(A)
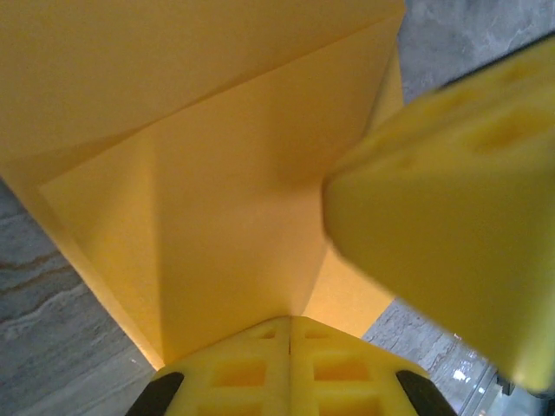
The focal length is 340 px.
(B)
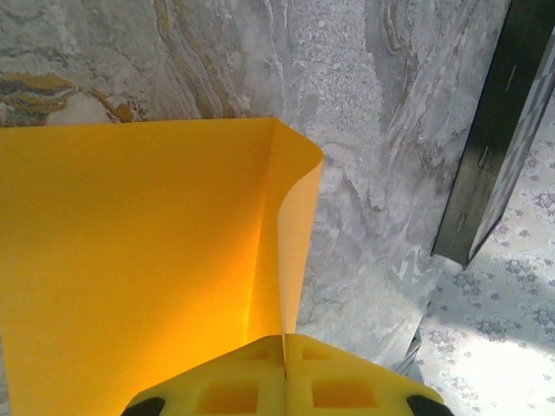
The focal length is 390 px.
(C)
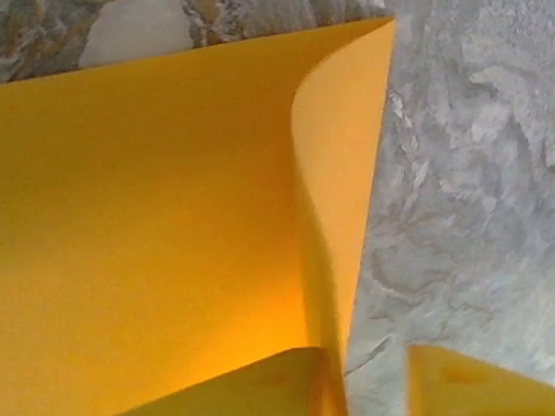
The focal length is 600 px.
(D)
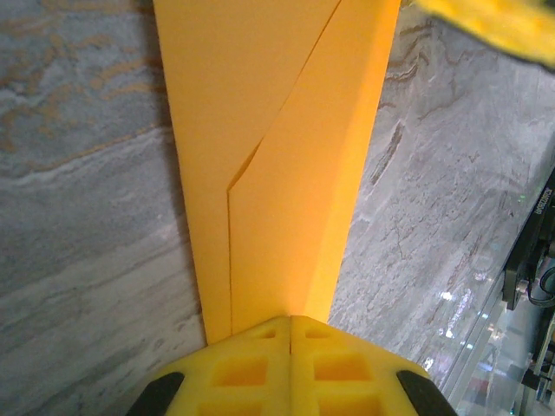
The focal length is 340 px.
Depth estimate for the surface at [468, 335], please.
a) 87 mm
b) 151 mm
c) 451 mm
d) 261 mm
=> d)
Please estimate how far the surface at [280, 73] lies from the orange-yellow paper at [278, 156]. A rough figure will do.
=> 16 mm
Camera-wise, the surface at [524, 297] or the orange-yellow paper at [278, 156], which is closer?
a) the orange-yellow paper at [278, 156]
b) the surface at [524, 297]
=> a)
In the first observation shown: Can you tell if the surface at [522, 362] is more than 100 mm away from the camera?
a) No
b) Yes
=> a)
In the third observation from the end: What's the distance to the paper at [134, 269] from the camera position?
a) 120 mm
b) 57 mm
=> a)
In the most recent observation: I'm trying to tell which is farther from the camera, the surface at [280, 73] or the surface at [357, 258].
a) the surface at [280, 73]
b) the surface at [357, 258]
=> b)
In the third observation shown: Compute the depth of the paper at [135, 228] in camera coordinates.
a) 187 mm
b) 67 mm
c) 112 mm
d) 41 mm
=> c)
